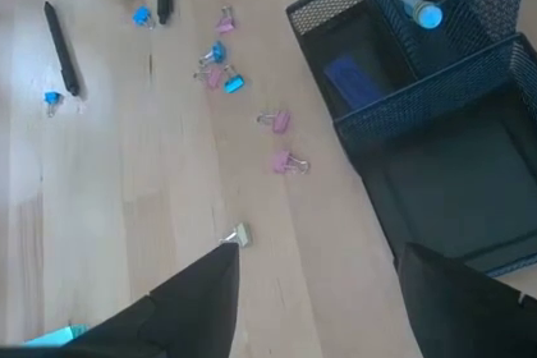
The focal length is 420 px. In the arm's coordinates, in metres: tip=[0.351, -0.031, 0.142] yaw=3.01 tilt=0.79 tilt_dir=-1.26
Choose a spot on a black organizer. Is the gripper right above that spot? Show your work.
Black organizer: pixel (500, 187)
Where the gripper would land: (396, 313)
Gap right in the picture ≈ 0.063 m
Gap up in the picture ≈ 0.065 m
Picture right, in the arm's axes = (cos(yaw), sin(yaw)) = (cos(3.01), sin(3.01)) = (-0.991, 0.131)
Picture up, in the arm's axes = (-sin(yaw), cos(yaw)) = (-0.131, -0.991)
Move = gap right · picture right + gap up · picture up = 0.063 · (-0.991, 0.131) + 0.065 · (-0.131, -0.991) = (-0.071, -0.056) m
Goal = tip + move = (0.351, -0.031) + (-0.071, -0.056) = (0.280, -0.087) m
Length of the move = √((-0.071)² + (-0.056)²) = 0.090 m
Lined up (within 0.02 m)? 0.090 ≥ 0.02, so no
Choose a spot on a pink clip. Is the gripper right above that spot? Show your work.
Pink clip: pixel (287, 163)
Where the gripper would land: (396, 313)
Gap right in the picture ≈ -0.065 m
Gap up in the picture ≈ 0.103 m
Picture right, in the arm's axes = (cos(yaw), sin(yaw)) = (cos(3.01), sin(3.01)) = (-0.991, 0.131)
Picture up, in the arm's axes = (-sin(yaw), cos(yaw)) = (-0.131, -0.991)
Move = gap right · picture right + gap up · picture up = -0.065 · (-0.991, 0.131) + 0.103 · (-0.131, -0.991) = (0.051, -0.111) m
Goal = tip + move = (0.351, -0.031) + (0.051, -0.111) = (0.402, -0.142) m
Length of the move = √(0.051² + (-0.111)²) = 0.122 m
Lined up (within 0.02 m)? 0.122 ≥ 0.02, so no
